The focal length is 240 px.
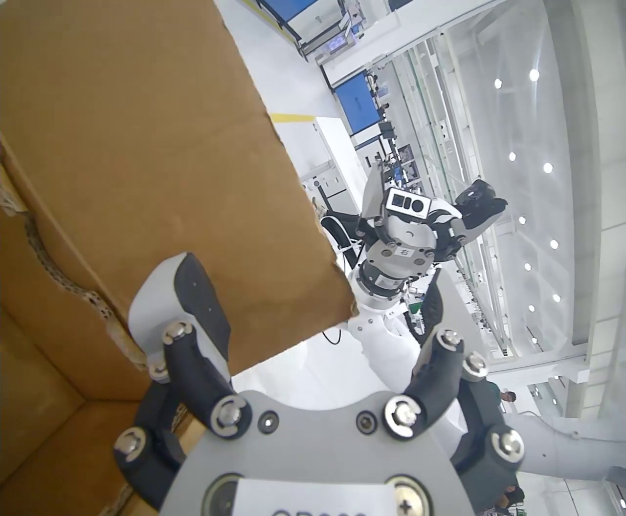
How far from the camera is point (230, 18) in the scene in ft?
6.863

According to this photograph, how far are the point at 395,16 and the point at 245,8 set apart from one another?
350.7cm

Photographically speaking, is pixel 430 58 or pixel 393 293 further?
pixel 430 58

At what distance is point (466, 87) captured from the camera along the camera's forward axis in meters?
5.249

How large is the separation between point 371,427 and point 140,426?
0.072 meters

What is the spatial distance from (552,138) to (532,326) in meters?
4.786

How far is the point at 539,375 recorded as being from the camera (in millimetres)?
5523

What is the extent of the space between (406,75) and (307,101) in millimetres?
3642

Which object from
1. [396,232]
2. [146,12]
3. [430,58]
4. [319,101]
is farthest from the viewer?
[430,58]

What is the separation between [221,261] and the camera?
0.474ft

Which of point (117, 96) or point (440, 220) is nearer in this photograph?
point (117, 96)

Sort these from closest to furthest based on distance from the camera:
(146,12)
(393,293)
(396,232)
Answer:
(146,12)
(396,232)
(393,293)

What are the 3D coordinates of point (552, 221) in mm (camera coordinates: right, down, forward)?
(6027, -956, 5655)

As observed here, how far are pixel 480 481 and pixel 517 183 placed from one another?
7.895 metres

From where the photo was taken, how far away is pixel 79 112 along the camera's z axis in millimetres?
110

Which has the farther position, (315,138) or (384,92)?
(384,92)

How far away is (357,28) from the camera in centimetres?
447.0

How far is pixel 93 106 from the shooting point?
4.36 inches

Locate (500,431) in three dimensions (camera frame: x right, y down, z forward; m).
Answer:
(0.054, 0.052, 0.064)

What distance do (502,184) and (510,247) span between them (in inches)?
67.19

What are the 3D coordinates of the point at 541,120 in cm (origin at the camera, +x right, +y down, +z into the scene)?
(516.9, -321.0, 496.1)

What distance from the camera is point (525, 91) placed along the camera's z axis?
4841 mm

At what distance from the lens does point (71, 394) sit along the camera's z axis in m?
0.185
